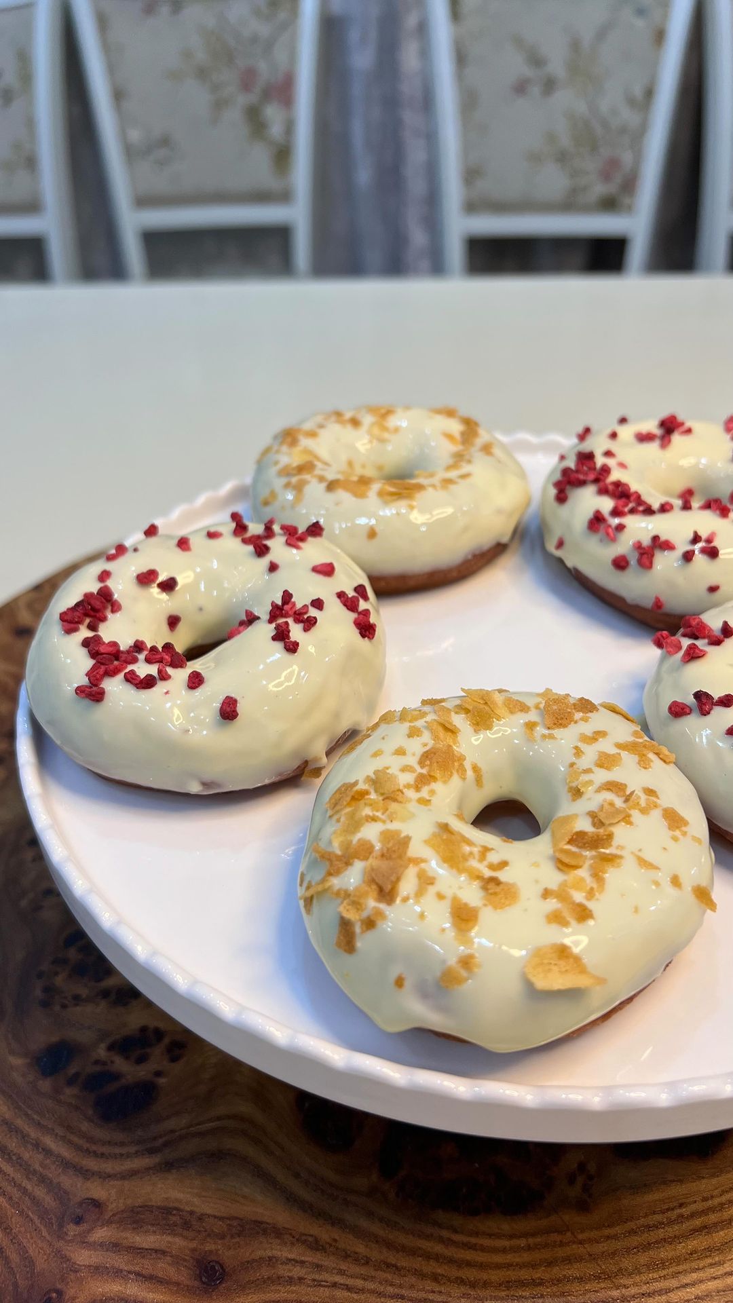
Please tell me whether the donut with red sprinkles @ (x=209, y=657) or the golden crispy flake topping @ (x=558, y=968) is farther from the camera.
donut with red sprinkles
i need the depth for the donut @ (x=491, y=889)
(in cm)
27.0
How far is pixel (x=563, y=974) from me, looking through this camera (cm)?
25.7
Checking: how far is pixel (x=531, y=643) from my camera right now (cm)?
36.5
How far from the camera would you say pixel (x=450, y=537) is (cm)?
37.2
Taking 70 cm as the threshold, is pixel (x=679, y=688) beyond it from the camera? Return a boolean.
False
